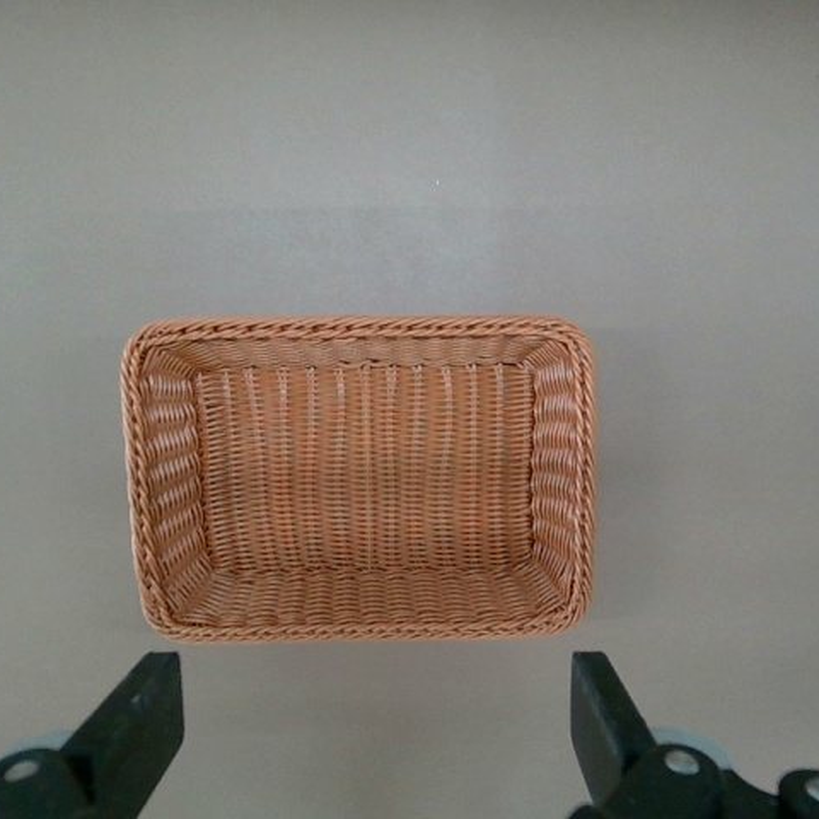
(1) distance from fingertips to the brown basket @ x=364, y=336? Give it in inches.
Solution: 13.1 in
